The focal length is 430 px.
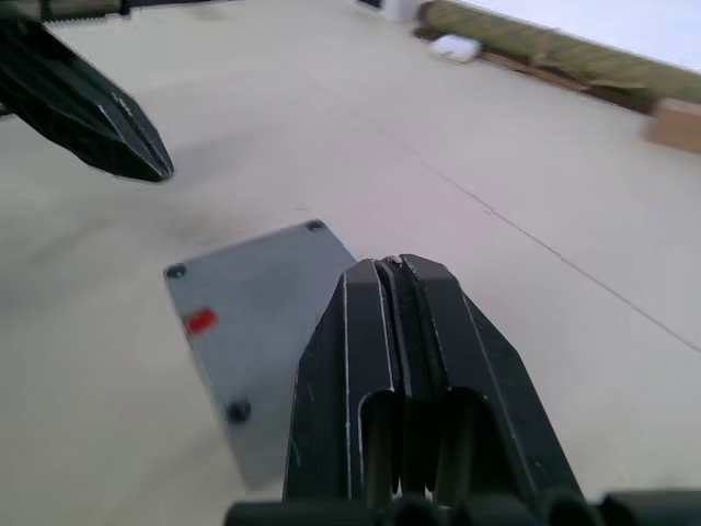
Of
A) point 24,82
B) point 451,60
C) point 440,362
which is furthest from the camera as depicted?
point 451,60

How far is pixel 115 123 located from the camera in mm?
147

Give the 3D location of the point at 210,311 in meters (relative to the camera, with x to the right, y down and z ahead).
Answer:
(-0.049, 0.017, 0.146)

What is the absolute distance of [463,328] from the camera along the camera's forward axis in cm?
6.7

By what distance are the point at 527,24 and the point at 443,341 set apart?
60.3 centimetres

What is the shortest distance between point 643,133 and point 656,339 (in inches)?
11.21

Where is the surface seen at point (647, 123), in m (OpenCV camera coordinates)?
(0.308, -0.145, 0.444)

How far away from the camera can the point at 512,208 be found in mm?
310

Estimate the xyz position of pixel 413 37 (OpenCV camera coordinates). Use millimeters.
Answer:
(86, -320, 609)

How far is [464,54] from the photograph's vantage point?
543 millimetres

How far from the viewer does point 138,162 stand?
0.152 metres

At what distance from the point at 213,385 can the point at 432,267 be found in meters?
0.080

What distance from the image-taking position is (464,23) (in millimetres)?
579

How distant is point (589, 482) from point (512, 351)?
0.146 metres

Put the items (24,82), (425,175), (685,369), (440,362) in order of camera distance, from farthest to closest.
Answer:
1. (425,175)
2. (685,369)
3. (24,82)
4. (440,362)

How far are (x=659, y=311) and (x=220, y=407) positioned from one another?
0.810 feet

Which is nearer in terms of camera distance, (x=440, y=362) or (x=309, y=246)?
(x=440, y=362)

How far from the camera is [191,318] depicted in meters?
0.143

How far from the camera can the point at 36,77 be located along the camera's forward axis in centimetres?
14.7

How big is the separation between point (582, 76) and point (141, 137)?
1.681ft

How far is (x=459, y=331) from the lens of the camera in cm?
6.6

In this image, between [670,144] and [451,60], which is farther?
[451,60]

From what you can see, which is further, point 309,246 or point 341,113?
point 341,113
